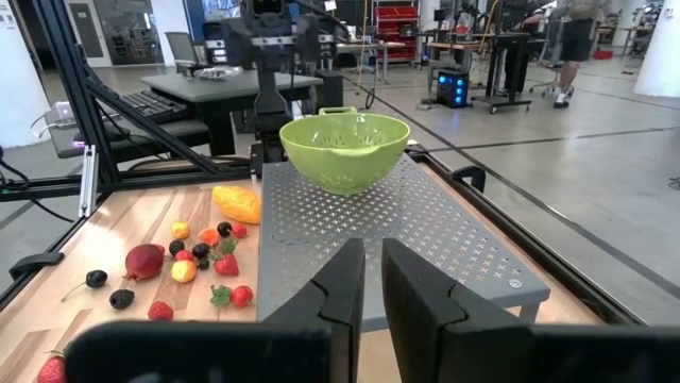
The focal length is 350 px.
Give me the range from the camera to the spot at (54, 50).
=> ~59.1 centimeters
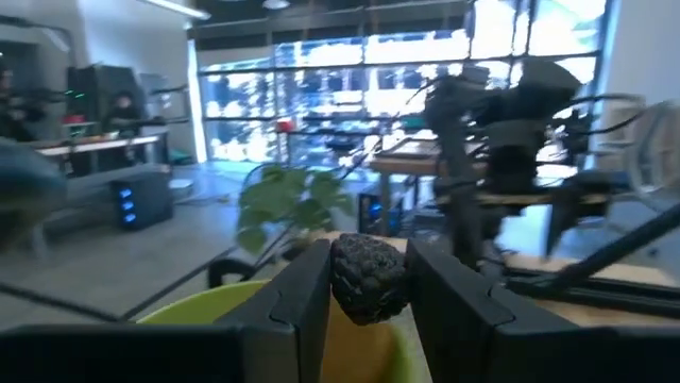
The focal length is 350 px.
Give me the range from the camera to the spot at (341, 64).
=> ~401.1 centimeters
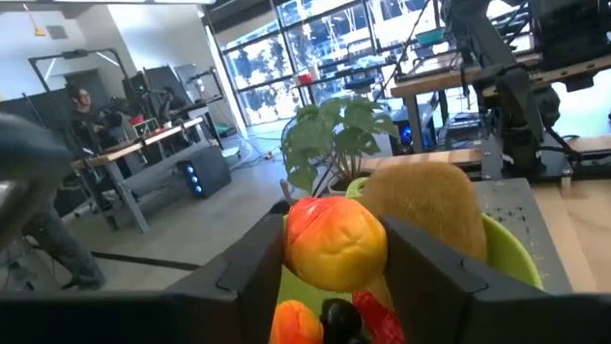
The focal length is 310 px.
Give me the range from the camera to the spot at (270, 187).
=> ~313.3 centimeters
